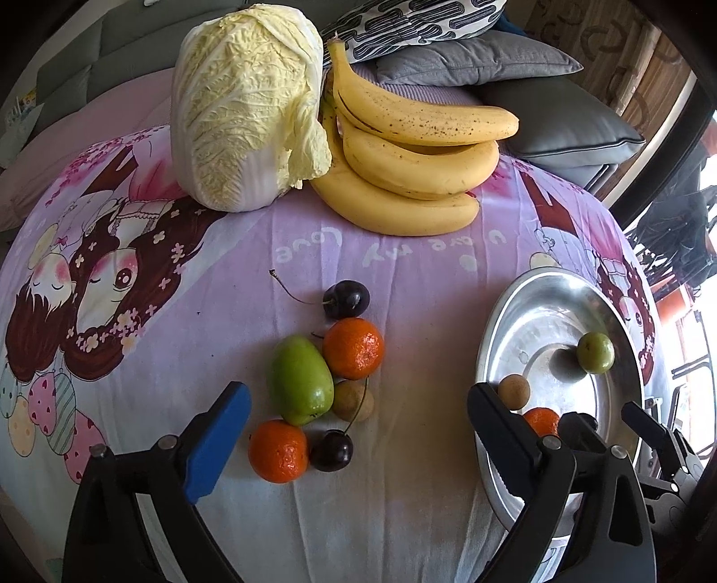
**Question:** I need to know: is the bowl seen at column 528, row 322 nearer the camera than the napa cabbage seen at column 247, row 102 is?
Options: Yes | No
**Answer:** No

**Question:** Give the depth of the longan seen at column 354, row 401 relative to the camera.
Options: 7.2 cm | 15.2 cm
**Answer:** 15.2 cm

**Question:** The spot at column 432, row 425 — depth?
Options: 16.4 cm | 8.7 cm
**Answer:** 16.4 cm

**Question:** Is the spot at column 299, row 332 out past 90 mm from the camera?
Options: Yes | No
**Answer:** Yes

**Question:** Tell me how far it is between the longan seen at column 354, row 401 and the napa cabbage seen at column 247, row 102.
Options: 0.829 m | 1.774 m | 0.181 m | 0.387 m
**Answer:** 0.181 m

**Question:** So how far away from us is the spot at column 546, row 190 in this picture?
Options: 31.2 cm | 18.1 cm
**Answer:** 31.2 cm

